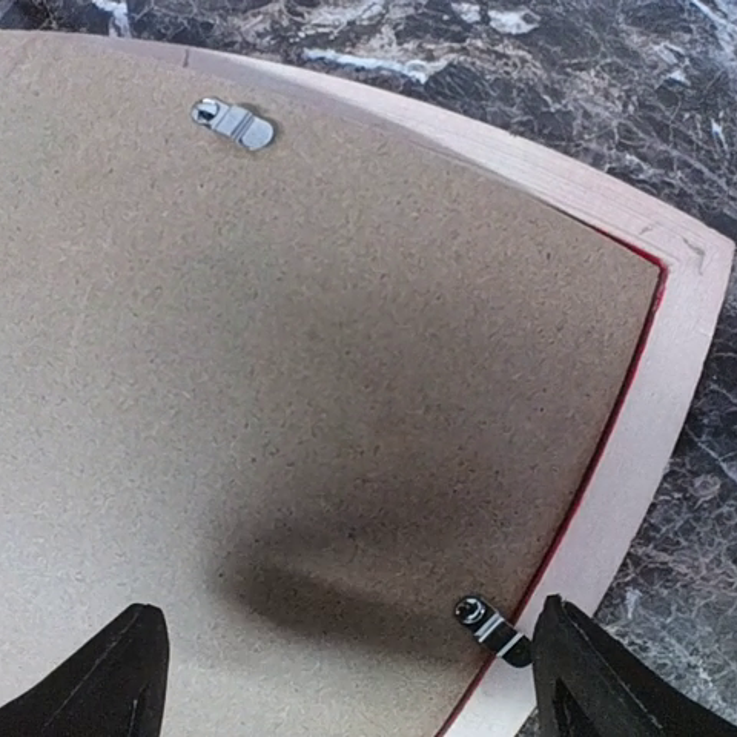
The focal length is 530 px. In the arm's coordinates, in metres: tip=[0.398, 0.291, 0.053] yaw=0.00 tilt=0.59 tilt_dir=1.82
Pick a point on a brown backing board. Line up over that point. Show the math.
Brown backing board: at (281, 395)
Where the gripper would land: (363, 608)
Error right in the image ~ -0.018 m
Error up in the image ~ 0.048 m
Image right, in the arm's axes = (cos(yaw), sin(yaw)) = (cos(0.00), sin(0.00)) = (1.000, 0.000)
Image up, in the arm's axes = (-sin(yaw), cos(yaw)) = (0.000, 1.000)
Move = error right * image right + error up * image up = -0.018 * (1.000, 0.000) + 0.048 * (0.000, 1.000) = (-0.018, 0.048) m
Target = tip + move = (0.398, 0.291) + (-0.018, 0.048) = (0.380, 0.339) m
Distance to move = sqrt((-0.018)**2 + 0.048**2) = 0.051 m
Lined up already (within 0.02 m)? 0.051 >= 0.02, so no
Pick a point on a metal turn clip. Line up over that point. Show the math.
Metal turn clip: at (231, 122)
Where the gripper would land: (363, 608)
Error right in the image ~ -0.030 m
Error up in the image ~ 0.115 m
Image right, in the arm's axes = (cos(yaw), sin(yaw)) = (cos(0.00), sin(0.00)) = (1.000, 0.000)
Image up, in the arm's axes = (-sin(yaw), cos(yaw)) = (0.000, 1.000)
Move = error right * image right + error up * image up = -0.030 * (1.000, 0.000) + 0.115 * (0.000, 1.000) = (-0.030, 0.115) m
Target = tip + move = (0.398, 0.291) + (-0.030, 0.115) = (0.368, 0.406) m
Distance to move = sqrt((-0.030)**2 + 0.115**2) = 0.119 m
Lined up already (within 0.02 m)? 0.119 >= 0.02, so no
